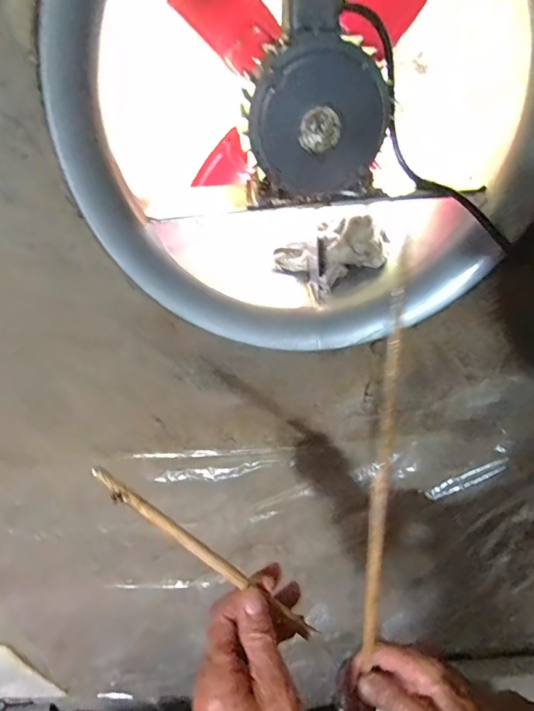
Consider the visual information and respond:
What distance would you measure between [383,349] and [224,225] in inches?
9.45

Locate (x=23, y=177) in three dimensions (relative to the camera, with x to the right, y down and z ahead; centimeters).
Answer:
(-19.7, -14.3, 34.7)

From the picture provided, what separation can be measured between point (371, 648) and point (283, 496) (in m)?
0.299

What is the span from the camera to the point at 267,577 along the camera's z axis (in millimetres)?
311

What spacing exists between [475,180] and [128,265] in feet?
1.155

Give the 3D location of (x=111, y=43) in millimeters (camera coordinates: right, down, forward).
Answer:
(-170, -343, 473)

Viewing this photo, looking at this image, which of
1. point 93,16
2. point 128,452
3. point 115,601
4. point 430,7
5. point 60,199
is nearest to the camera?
point 93,16

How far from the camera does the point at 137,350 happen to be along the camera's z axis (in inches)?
18.27

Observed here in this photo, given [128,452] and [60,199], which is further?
[128,452]

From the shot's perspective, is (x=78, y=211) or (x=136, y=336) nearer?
(x=78, y=211)

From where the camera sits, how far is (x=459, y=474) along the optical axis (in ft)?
2.045

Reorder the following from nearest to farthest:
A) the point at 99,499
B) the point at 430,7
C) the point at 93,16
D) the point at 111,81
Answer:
the point at 93,16
the point at 430,7
the point at 111,81
the point at 99,499

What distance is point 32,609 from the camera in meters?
0.858

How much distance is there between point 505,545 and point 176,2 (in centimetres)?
99.1

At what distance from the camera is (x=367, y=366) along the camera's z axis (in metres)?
0.500

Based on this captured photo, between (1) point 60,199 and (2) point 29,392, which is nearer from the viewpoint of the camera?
(1) point 60,199

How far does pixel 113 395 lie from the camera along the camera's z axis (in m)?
0.504

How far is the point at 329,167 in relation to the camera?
37.5cm

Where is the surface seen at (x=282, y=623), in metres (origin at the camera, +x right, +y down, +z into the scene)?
(0.011, 0.190, 0.304)

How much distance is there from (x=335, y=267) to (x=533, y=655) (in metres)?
1.275

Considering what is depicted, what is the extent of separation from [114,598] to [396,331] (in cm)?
76.9

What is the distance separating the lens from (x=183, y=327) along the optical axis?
0.450m

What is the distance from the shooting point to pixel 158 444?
22.34 inches
